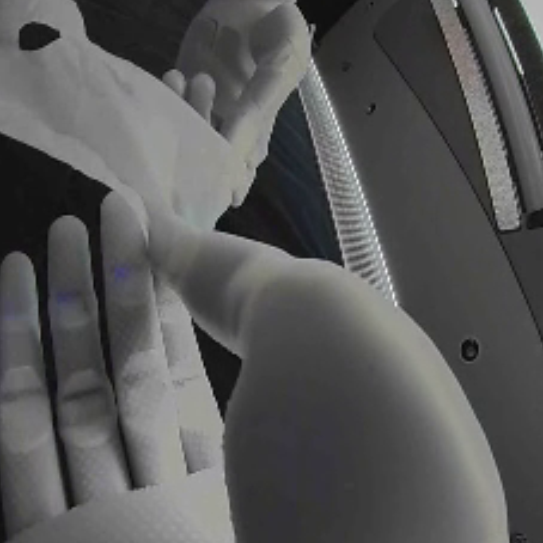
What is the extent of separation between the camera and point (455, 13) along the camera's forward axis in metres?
0.419

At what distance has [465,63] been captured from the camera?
0.407 m

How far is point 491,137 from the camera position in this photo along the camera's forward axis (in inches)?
15.27

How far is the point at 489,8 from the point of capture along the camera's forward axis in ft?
1.248

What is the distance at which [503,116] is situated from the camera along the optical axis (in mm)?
381

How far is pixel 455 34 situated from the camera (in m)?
0.414

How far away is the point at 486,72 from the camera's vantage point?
39.3cm
